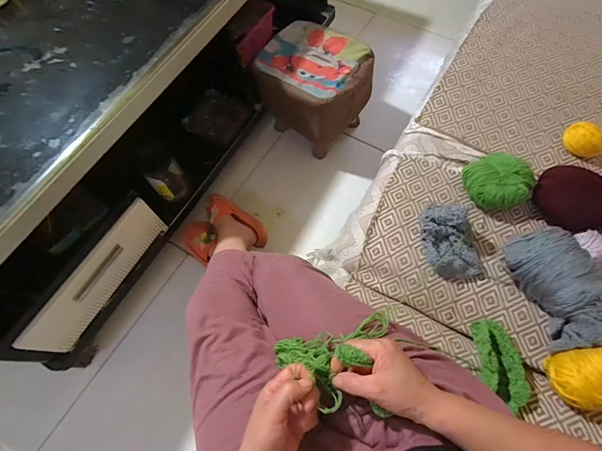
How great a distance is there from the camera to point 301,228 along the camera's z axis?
0.928 metres

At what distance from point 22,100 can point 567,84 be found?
39.32 inches

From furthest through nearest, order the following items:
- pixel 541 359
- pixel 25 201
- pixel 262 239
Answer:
pixel 262 239
pixel 25 201
pixel 541 359

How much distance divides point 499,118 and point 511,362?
1.359 feet

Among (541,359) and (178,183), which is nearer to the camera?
(541,359)

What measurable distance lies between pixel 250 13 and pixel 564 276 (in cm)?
94.0

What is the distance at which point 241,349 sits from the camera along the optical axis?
0.437 meters

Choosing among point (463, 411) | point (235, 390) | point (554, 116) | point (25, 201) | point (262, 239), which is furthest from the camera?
point (262, 239)

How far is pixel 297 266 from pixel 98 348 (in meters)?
0.642

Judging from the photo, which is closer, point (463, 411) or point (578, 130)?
point (463, 411)

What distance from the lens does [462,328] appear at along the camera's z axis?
0.490m

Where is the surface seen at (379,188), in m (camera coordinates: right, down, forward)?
(0.138, -0.065, 0.570)

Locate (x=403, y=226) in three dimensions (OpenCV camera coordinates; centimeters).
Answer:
(16.8, 0.2, 53.2)

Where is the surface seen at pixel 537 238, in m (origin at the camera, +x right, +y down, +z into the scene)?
(0.333, 0.019, 0.459)

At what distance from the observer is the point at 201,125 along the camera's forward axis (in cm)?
94.1

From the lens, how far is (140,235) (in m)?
0.771

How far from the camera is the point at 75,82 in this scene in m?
0.594

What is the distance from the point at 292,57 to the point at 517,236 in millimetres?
682

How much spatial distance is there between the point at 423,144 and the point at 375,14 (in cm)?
98.1

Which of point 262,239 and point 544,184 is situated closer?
point 544,184

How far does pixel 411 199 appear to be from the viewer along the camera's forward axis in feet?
1.797

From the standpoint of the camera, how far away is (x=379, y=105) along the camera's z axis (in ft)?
3.522

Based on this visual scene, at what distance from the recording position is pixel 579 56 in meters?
0.630
